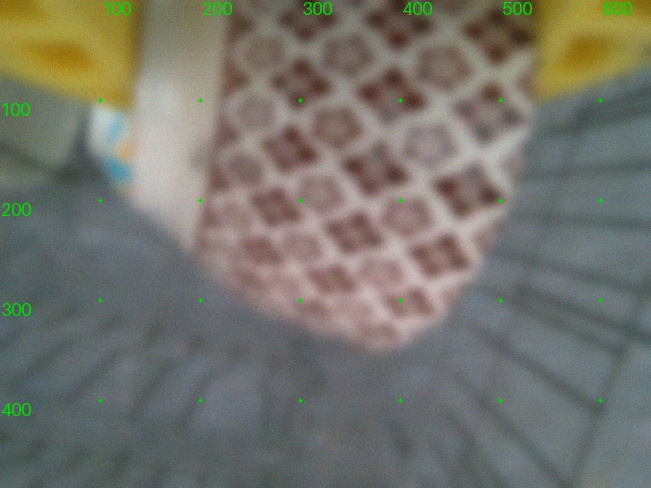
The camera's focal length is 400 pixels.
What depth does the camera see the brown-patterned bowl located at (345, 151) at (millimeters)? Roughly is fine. 63
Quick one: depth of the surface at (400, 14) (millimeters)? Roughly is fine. 61
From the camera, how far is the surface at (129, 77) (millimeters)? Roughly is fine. 72
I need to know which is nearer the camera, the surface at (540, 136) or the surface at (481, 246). surface at (481, 246)
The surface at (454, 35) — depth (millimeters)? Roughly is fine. 61
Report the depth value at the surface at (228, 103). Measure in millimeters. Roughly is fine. 66
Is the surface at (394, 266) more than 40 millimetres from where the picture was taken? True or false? true
